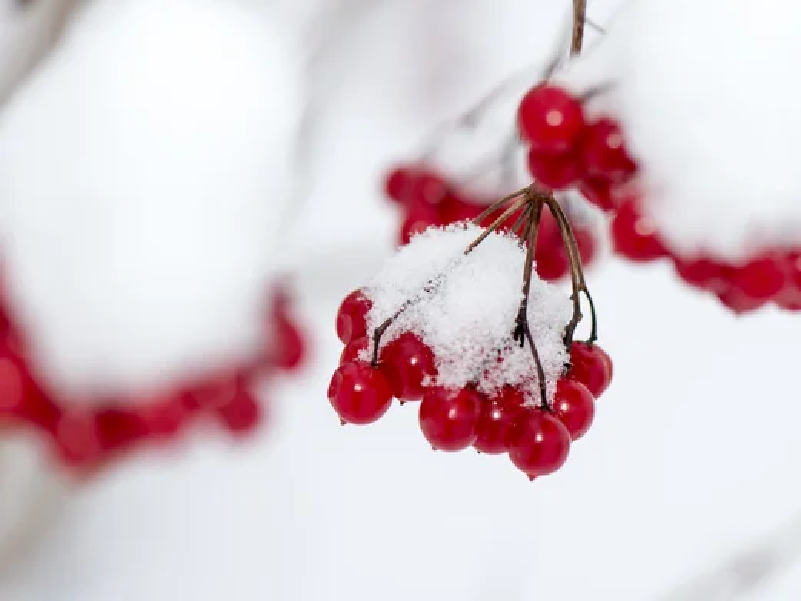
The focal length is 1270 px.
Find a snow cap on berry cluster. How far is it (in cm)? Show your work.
Pixel: (472, 309)
Edges: (389, 260), (563, 365)
Size in the image = sqrt((563 - 389)**2 + (365 - 260)**2) = 203 px
Physical size ~ 2.8 cm
Distance from the camera = focal length * physical size / size in the image = 1270 * 2.8 / 203 = 17.5 cm
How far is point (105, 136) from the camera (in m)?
0.239
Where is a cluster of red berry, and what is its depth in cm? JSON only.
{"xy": [641, 239], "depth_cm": 18.6}
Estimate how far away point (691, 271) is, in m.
0.185
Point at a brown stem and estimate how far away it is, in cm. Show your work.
Pixel: (523, 311)
Edges: (531, 197), (545, 409)
Size in the image = sqrt((545 - 531)**2 + (409 - 197)**2) = 212 px
Physical size ~ 2.8 cm
Distance from the camera = focal length * physical size / size in the image = 1270 * 2.8 / 212 = 16.8 cm
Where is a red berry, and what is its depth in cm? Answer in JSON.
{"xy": [408, 366], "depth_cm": 17.3}
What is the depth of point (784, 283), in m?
0.182
